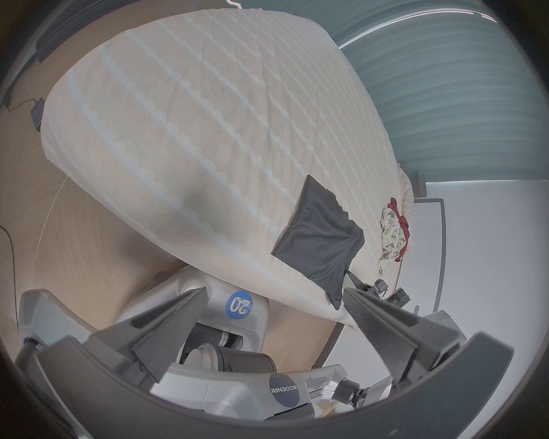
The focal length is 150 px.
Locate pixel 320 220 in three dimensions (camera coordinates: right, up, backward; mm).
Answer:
(110, -1, -340)

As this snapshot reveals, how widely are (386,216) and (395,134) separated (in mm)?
1210

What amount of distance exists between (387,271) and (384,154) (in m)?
0.821

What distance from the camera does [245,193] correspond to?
25.1 cm

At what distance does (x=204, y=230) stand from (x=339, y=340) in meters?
2.117

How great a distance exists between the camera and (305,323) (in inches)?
50.72

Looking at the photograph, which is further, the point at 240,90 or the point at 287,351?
the point at 287,351

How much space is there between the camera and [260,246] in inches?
10.62

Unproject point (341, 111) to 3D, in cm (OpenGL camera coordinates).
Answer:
(26.5, 42.7, -47.2)

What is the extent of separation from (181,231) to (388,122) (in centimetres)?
187.1

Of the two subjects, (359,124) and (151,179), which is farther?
(359,124)

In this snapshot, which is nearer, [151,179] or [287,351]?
[151,179]

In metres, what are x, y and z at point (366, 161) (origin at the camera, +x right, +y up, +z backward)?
(0.425, 0.267, -0.589)

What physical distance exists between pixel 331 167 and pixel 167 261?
718mm

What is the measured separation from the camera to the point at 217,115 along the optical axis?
21.4 cm

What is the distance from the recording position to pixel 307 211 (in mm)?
309

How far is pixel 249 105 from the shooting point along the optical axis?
24.9 centimetres

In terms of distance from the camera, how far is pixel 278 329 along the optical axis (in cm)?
110.7

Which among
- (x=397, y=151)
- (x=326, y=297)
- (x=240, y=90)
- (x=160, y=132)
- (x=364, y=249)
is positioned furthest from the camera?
(x=397, y=151)

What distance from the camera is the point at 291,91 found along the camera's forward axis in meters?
0.316

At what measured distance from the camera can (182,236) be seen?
0.653ft

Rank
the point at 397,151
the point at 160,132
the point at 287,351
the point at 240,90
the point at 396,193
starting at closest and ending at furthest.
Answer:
the point at 160,132 → the point at 240,90 → the point at 396,193 → the point at 287,351 → the point at 397,151

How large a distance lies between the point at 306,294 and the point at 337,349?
1.845 m
